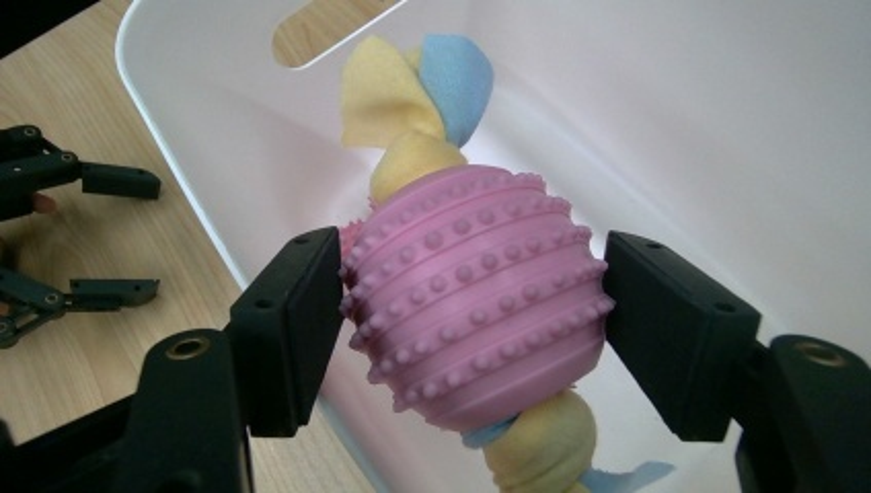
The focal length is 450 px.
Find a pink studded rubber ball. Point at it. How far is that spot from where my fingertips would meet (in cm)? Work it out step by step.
Where the fingertips would meet: at (470, 272), depth: about 11.2 cm
Pink studded rubber ball: at (475, 302), depth: about 7.8 cm
Ahead = object depth - fingertip depth = 7.8 - 11.2 = -3.4 cm
Right of the fingertips: about -0.2 cm
Down from the fingertips: about 0.3 cm
Distance = sqrt(ahead^2 + right^2 + down^2) = sqrt((-3.4)^2 + (-0.2)^2 + 0.3^2) = 3.4 cm
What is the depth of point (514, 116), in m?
0.275
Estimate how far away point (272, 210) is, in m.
0.207
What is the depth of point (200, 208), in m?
0.108
